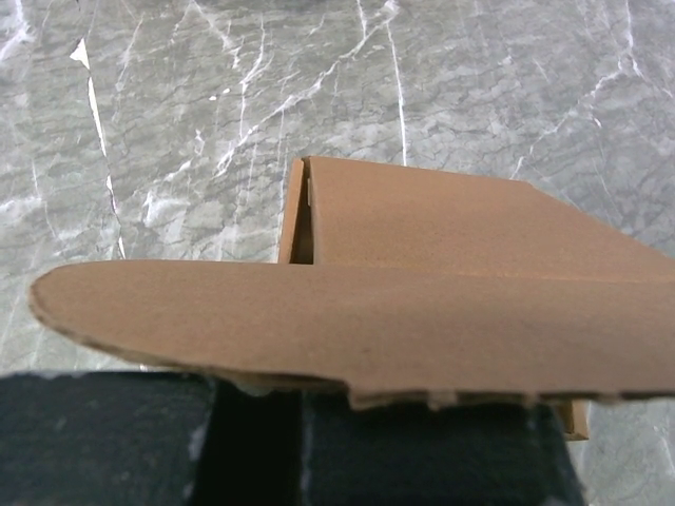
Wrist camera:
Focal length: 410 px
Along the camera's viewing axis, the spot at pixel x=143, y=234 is 21.5 cm out.
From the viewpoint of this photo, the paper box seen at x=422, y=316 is 6.0 cm away.
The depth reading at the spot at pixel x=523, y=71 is 32.3 cm.
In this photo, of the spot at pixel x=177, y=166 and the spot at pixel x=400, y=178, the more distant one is the spot at pixel x=177, y=166.
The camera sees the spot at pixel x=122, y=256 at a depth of 20.8 cm.
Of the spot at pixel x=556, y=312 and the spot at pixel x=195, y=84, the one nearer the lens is the spot at pixel x=556, y=312.
